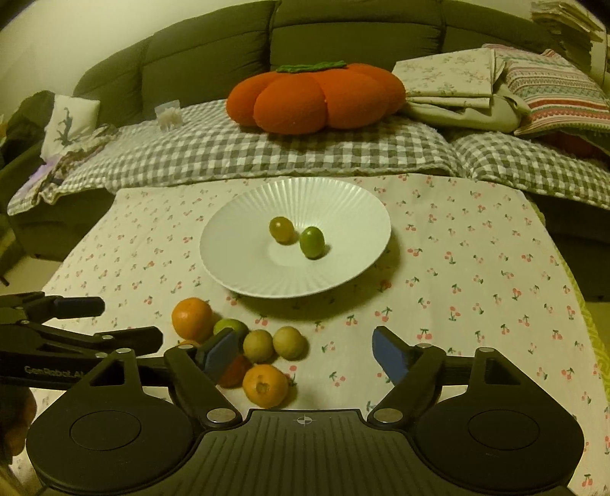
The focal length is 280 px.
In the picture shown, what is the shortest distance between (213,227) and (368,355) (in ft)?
0.742

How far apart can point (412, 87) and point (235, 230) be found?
0.531 meters

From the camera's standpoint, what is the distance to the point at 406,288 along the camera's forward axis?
274 millimetres

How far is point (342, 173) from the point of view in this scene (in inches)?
17.24

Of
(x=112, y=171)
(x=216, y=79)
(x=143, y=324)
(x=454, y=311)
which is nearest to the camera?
(x=454, y=311)

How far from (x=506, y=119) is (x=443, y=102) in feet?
0.474

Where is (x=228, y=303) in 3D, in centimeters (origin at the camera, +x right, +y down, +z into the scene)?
(-8.0, 4.2, 28.6)

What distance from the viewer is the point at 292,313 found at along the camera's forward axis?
270 millimetres

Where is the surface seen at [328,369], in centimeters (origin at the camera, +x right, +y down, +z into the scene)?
(1.9, 8.7, 22.2)

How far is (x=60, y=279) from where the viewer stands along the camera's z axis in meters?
0.353

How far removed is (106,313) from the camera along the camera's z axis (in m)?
0.293

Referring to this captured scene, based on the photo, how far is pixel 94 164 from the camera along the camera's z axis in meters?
0.606

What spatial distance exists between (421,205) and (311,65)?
0.365m

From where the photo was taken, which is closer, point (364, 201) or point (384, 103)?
point (364, 201)

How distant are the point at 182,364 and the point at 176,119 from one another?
764 mm

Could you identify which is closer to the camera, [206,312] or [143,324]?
[206,312]

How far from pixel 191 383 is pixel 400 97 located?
22.11 inches

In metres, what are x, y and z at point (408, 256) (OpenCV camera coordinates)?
(0.115, -0.008, 0.306)

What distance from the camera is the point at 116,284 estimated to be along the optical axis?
33.1 centimetres

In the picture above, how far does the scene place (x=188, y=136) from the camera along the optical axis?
20.82 inches

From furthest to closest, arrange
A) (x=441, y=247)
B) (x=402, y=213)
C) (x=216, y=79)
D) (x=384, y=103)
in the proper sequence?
(x=216, y=79) > (x=384, y=103) > (x=402, y=213) > (x=441, y=247)

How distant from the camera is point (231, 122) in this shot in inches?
22.13

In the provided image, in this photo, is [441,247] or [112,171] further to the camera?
[112,171]
